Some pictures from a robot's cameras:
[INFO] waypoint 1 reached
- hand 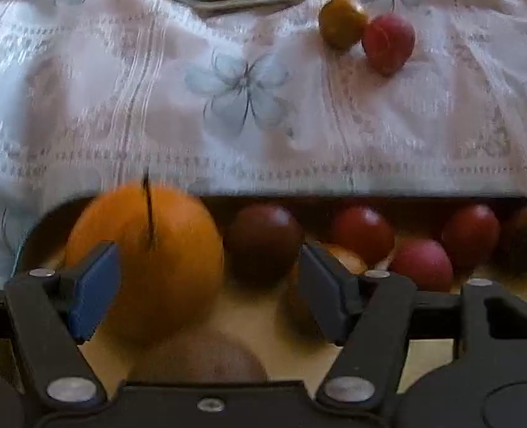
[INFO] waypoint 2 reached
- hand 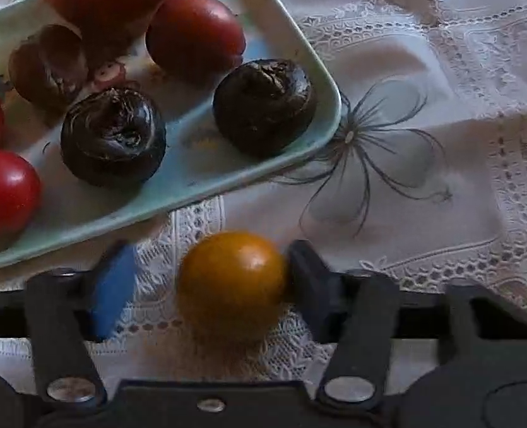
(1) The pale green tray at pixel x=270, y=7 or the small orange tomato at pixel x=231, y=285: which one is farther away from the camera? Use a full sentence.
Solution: Looking at the pale green tray at pixel x=270, y=7 and the small orange tomato at pixel x=231, y=285, the one further back is the pale green tray.
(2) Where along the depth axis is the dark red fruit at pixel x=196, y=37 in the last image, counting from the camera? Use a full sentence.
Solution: The dark red fruit at pixel x=196, y=37 in the last image has a depth from the camera of 7.2 inches.
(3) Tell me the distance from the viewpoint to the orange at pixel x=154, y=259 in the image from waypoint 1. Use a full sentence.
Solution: From where the picture was taken, the orange at pixel x=154, y=259 in the image from waypoint 1 is about 6.6 inches away.
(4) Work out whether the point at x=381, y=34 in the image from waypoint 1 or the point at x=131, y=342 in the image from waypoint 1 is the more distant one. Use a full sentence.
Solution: Between the point at x=381, y=34 in the image from waypoint 1 and the point at x=131, y=342 in the image from waypoint 1, the greater distance from the camera belongs to the point at x=381, y=34 in the image from waypoint 1.
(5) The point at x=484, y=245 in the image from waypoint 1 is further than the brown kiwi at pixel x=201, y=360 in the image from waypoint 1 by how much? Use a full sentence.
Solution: The point at x=484, y=245 in the image from waypoint 1 is more remote from the camera than the brown kiwi at pixel x=201, y=360 in the image from waypoint 1 by 3.0 inches.
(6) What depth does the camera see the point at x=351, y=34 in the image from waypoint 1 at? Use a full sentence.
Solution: The point at x=351, y=34 in the image from waypoint 1 appears at a camera distance of 12.4 inches.
